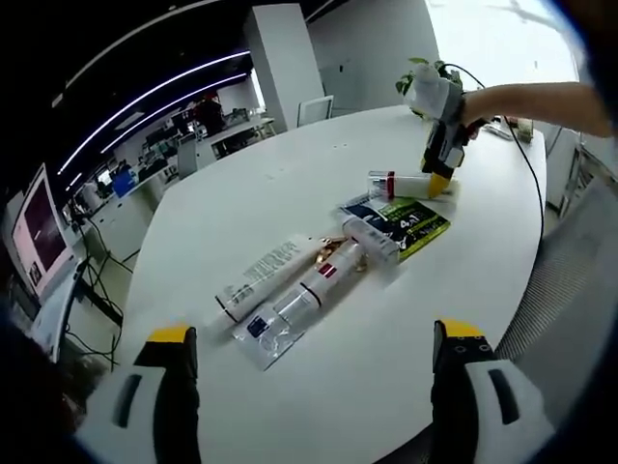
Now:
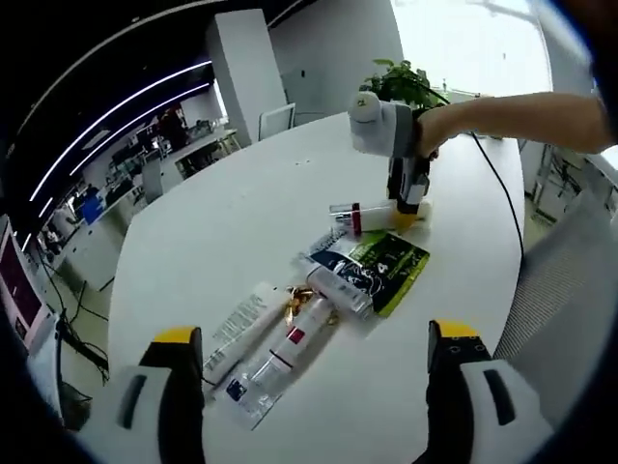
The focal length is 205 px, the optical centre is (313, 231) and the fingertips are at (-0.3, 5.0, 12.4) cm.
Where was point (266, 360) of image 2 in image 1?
[298, 293]
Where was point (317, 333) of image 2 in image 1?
[346, 273]
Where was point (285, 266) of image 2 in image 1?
[322, 218]
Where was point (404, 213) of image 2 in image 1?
[439, 174]
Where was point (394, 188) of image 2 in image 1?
[431, 157]
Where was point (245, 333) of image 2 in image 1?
[277, 272]
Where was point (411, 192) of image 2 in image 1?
[450, 154]
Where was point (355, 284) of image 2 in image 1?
[383, 232]
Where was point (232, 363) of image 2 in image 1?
[258, 301]
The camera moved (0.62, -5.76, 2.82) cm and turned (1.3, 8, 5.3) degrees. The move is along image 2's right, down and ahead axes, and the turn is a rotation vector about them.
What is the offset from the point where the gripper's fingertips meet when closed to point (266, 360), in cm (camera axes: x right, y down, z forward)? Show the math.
Match in image 1: (298, 293)
Lens distortion: too large to triangulate
Depth by eye ≈ 17.2 cm
Right of the camera ≈ -4.7 cm
Down from the camera ≈ 12.8 cm
Offset = (right, down, depth) − fingertips = (-4.7, 12.8, 17.2) − (-0.3, 5.0, 12.4) = (-4.4, 7.8, 4.8) cm
Between the fingers? no
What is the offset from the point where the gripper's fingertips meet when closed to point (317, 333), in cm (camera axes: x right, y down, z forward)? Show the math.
Match in image 1: (346, 273)
Lens distortion: too large to triangulate
Depth by eye ≈ 19.3 cm
Right of the camera ≈ 0.4 cm
Down from the camera ≈ 10.4 cm
Offset = (right, down, depth) − fingertips = (0.4, 10.4, 19.3) − (-0.3, 5.0, 12.4) = (0.7, 5.4, 6.9) cm
Between the fingers? no
